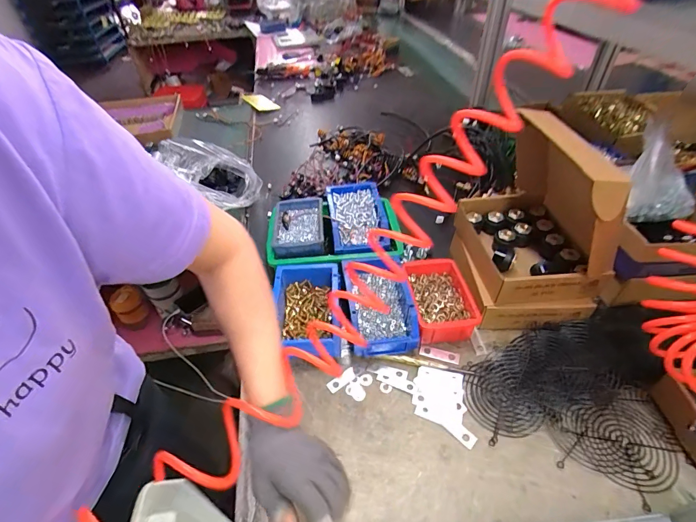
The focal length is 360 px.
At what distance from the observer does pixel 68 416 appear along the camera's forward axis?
27.3 centimetres

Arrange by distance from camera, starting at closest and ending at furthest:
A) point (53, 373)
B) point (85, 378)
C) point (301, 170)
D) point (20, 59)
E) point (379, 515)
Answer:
point (20, 59) < point (53, 373) < point (85, 378) < point (379, 515) < point (301, 170)

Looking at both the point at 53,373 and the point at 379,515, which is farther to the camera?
the point at 379,515

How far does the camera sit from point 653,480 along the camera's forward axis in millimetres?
450

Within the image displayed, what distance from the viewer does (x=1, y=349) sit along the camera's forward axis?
0.212 m

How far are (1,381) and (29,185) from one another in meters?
0.119

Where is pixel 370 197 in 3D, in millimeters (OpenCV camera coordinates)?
(43, -124, 712)

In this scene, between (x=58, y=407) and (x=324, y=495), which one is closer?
(x=58, y=407)

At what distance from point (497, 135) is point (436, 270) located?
52.5 cm

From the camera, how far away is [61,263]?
0.745 feet

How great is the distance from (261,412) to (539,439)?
36.8 centimetres

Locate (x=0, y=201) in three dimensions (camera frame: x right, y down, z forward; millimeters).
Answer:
(-181, -31, 189)

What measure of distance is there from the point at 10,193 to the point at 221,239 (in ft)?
0.667

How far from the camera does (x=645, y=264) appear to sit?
582mm

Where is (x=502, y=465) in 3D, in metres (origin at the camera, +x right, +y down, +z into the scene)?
(0.198, 0.263, 0.469)

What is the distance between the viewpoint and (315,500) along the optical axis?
335 mm

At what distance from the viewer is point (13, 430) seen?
231 mm

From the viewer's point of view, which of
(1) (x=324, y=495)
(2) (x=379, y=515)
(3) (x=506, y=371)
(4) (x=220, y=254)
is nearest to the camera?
(1) (x=324, y=495)

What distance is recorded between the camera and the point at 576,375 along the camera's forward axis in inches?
20.55

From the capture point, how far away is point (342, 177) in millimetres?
915

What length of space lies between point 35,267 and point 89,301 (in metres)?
0.050

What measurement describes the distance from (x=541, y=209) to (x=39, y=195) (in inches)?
29.78

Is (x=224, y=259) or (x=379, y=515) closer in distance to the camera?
(x=224, y=259)
